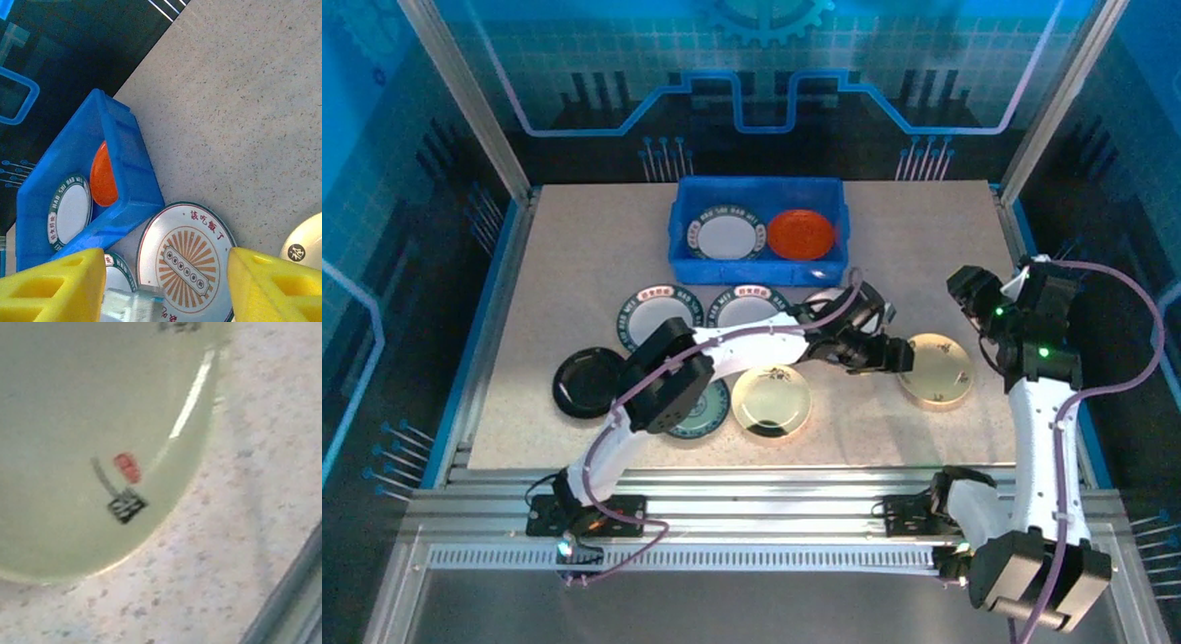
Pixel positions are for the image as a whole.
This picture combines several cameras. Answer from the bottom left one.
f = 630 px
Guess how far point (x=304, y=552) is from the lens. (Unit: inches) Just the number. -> 14.0
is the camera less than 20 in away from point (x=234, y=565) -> yes
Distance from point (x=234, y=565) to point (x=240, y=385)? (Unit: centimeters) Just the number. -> 8.1
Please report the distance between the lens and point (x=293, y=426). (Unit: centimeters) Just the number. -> 32.6
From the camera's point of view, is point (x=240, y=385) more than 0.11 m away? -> yes
